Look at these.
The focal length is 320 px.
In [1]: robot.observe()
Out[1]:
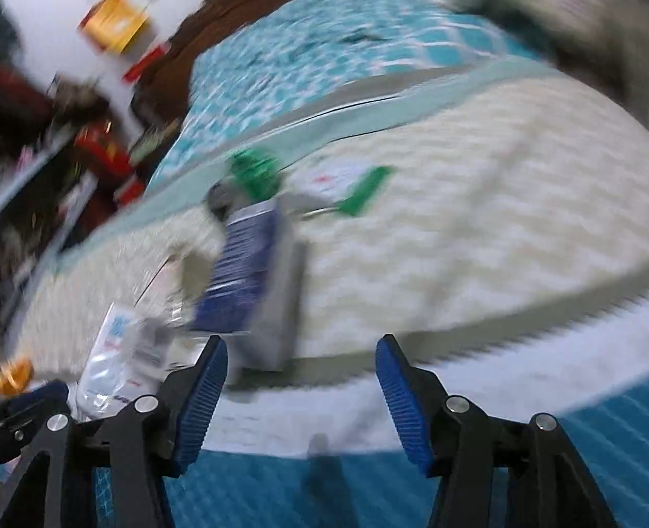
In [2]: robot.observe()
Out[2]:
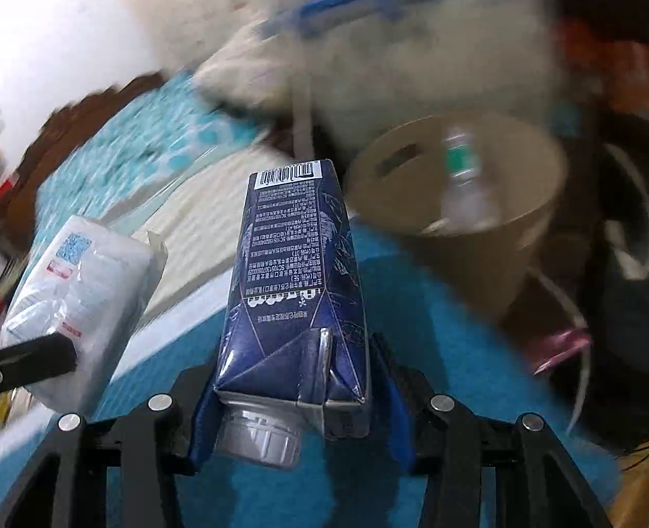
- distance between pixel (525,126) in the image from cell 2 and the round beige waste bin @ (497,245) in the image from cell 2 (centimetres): 16.2
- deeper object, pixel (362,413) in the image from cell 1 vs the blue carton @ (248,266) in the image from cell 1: blue carton @ (248,266) in the image from cell 1
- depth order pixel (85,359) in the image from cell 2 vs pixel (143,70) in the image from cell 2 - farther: pixel (143,70) in the image from cell 2
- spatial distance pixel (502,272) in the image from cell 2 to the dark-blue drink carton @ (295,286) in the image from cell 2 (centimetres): 19.0
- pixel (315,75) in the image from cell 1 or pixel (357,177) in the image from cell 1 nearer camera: pixel (357,177) in the image from cell 1
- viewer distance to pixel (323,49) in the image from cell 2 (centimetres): 37.0
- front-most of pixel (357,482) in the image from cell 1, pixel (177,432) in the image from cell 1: pixel (177,432) in the image from cell 1
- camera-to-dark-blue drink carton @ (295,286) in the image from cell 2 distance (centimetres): 9.7
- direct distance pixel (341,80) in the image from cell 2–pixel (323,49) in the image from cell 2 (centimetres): 5.4
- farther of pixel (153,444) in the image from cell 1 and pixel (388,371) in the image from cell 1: pixel (388,371) in the image from cell 1
